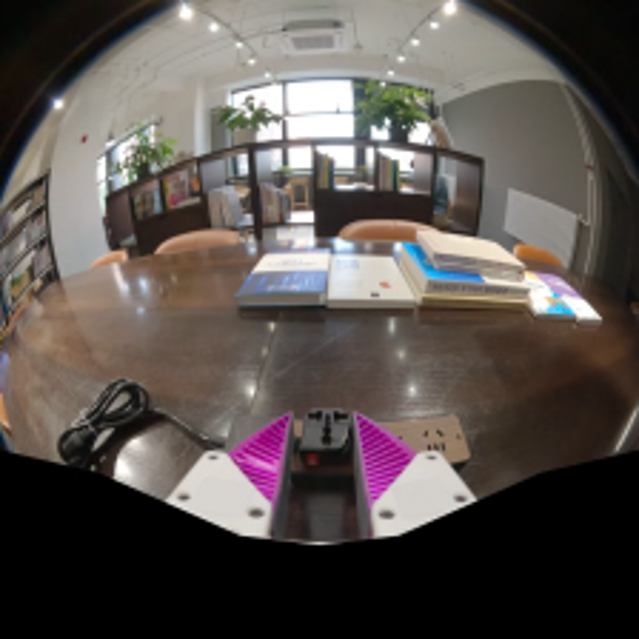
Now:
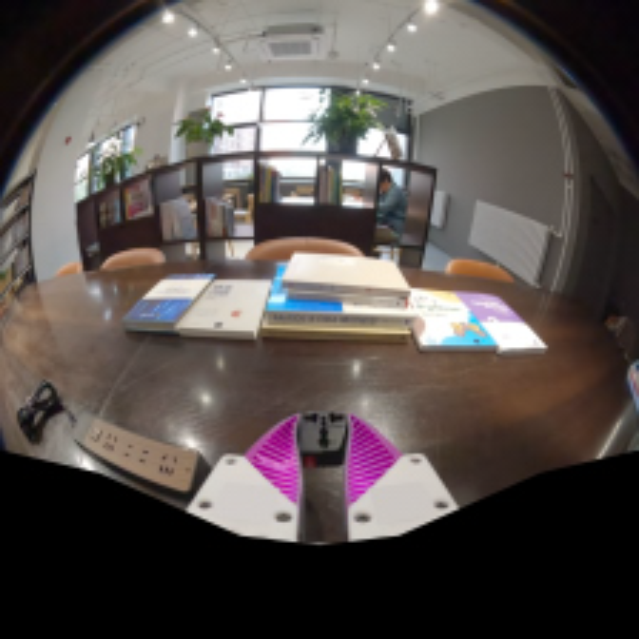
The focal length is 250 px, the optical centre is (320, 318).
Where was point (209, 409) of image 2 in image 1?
[415, 377]
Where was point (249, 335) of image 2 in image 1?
[412, 303]
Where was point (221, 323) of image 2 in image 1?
[377, 293]
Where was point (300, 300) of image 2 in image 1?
[450, 272]
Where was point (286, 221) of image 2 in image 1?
[346, 206]
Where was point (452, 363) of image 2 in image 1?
[556, 327]
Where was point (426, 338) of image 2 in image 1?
[536, 307]
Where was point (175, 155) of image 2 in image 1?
[200, 151]
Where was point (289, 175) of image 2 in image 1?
hidden
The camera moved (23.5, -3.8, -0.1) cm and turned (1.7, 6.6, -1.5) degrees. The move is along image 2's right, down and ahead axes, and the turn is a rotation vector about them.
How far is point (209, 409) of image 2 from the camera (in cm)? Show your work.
Match in image 1: (415, 377)
Lens distortion: too large to triangulate
Estimated depth ≈ 30.2 cm
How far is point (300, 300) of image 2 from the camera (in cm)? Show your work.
Match in image 1: (450, 272)
Lens distortion: too large to triangulate
Estimated depth ≈ 46.0 cm
